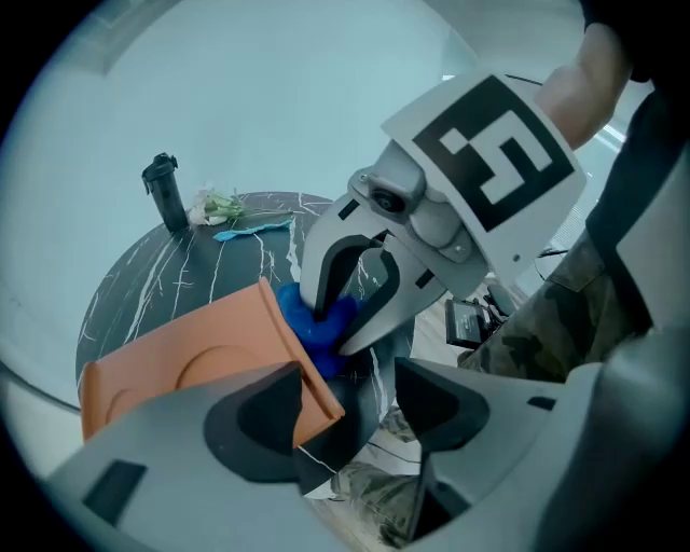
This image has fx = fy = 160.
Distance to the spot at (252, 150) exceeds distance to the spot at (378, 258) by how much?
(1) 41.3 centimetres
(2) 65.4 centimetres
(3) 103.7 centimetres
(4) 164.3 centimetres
(1)
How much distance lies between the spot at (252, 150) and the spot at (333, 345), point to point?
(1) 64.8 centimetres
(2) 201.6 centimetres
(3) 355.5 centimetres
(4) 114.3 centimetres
(4)
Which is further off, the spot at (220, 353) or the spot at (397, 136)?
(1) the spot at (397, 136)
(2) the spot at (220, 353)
(2)
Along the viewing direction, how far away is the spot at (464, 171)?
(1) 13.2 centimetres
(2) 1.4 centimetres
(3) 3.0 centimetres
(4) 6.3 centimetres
(4)
